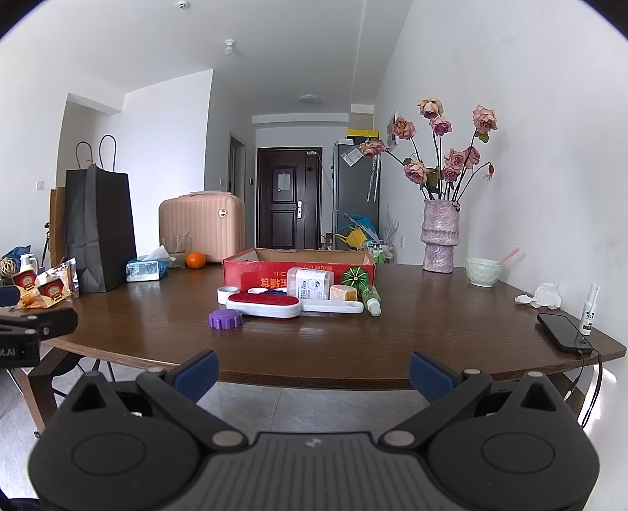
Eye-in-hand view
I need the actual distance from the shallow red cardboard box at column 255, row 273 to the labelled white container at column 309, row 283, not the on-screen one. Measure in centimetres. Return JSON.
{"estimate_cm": 13.4}
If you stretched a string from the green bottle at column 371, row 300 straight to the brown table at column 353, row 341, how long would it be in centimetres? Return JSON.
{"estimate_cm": 12.5}
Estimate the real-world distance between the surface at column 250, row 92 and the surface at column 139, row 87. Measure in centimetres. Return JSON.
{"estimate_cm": 156.9}
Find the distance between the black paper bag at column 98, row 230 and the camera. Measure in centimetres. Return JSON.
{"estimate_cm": 55.8}
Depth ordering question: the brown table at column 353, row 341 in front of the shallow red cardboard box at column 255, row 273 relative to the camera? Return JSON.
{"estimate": true}
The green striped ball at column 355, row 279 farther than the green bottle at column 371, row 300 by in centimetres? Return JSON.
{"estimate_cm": 8.8}
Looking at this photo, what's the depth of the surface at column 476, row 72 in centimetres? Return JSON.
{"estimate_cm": 77.6}
